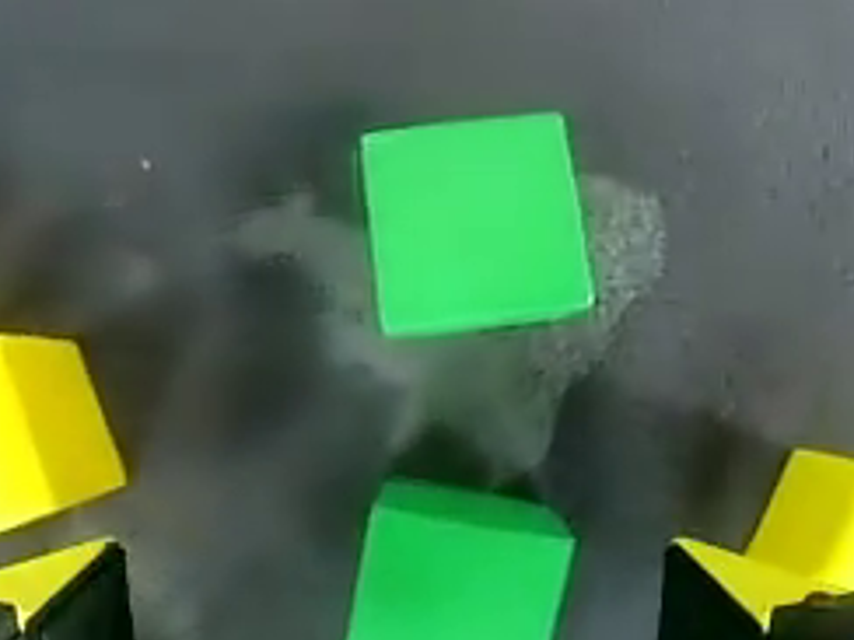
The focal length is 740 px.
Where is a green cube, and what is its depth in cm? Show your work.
Pixel: (474, 197)
Edges: (373, 237), (578, 213)
Apparent size = sqrt((578 - 373)**2 + (237 - 213)**2) = 206 px
Physical size ~ 2.8 cm
Depth = focal length * physical size / apparent size = 740 * 2.8 / 206 = 10.1 cm
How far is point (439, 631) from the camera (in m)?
0.090
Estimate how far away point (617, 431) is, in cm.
12.1
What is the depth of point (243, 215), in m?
0.127
